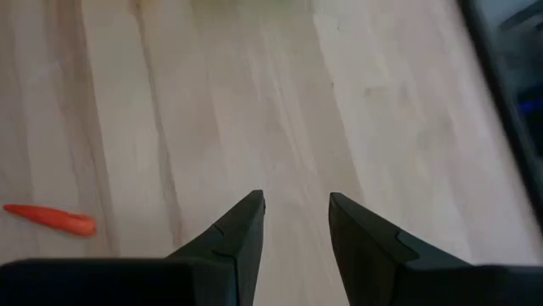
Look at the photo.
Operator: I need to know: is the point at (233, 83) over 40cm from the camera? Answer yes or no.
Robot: no
